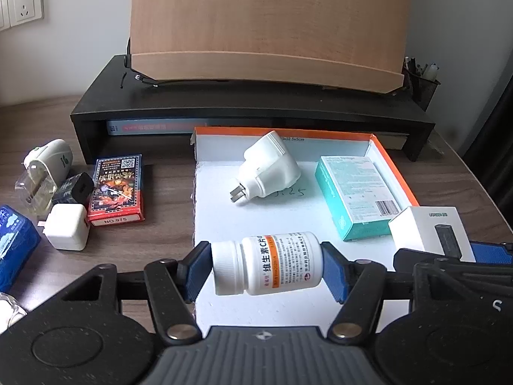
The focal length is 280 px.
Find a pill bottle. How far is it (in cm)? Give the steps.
Pixel: (267, 263)
Edge pixels: (213, 269), (322, 259)
Span in pixels = √((322 − 213)² + (269 − 259)²) = 109 px
Physical span ≈ 5.3 cm
Distance from the camera = focal length × physical span ÷ span in pixels = 280 × 5.3 ÷ 109 = 13.6 cm
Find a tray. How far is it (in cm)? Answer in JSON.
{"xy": [207, 228], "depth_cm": 26.7}
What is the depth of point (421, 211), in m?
0.167
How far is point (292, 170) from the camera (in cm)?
28.7
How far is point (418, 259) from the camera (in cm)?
14.4
